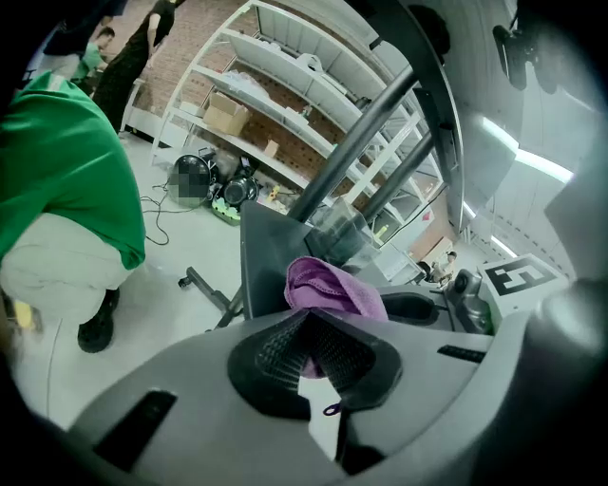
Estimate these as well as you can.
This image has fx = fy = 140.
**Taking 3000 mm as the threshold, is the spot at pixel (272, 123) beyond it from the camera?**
no

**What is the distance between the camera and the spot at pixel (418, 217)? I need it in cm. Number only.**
181

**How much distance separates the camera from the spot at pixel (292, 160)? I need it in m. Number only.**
1.72

